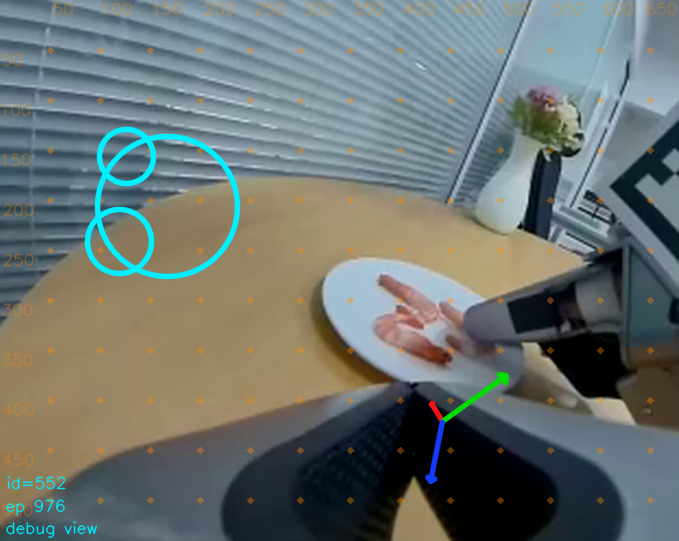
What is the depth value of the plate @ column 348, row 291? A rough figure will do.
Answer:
23cm
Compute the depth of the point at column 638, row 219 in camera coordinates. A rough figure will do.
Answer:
11cm
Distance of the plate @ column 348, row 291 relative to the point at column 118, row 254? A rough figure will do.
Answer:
15cm
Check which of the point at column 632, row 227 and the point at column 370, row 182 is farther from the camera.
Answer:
The point at column 370, row 182
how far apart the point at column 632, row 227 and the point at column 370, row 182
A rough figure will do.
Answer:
59cm
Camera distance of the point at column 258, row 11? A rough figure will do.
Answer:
34cm
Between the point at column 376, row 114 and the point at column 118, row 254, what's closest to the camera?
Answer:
The point at column 118, row 254
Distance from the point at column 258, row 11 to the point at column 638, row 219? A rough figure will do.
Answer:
46cm
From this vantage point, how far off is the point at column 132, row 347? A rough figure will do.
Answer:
14cm
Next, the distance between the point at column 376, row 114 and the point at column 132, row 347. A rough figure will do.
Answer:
56cm
